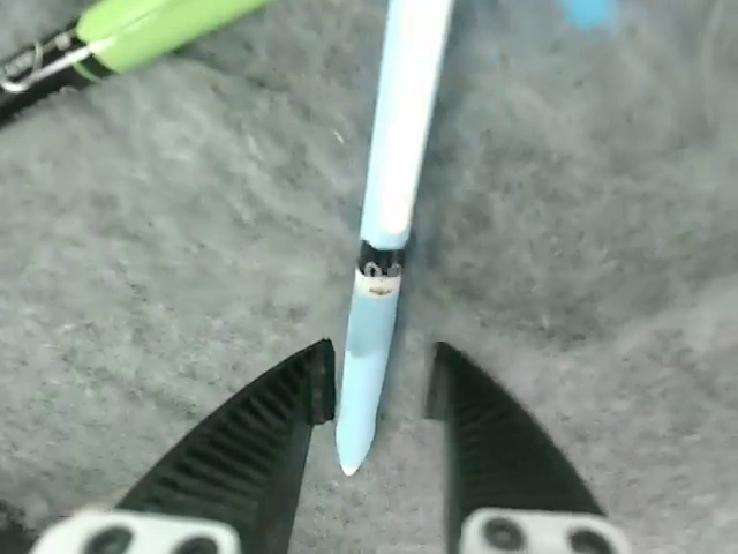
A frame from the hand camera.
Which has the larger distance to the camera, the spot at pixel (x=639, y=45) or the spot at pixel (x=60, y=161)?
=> spot at pixel (x=60, y=161)
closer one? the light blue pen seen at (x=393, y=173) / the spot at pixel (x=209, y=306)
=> light blue pen seen at (x=393, y=173)
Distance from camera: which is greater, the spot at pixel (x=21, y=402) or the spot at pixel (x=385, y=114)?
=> spot at pixel (x=21, y=402)
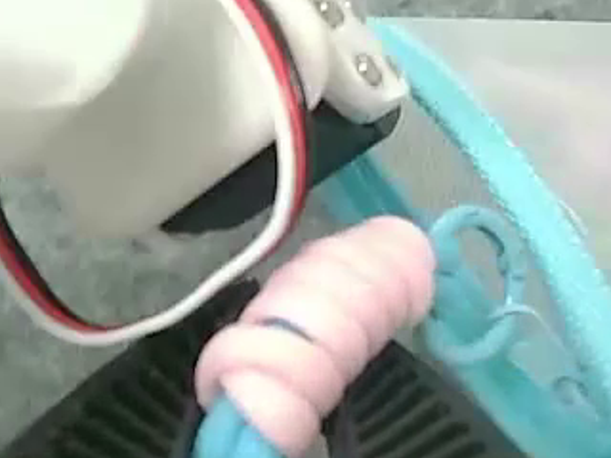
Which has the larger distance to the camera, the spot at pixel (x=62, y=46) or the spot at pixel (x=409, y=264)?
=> spot at pixel (x=409, y=264)
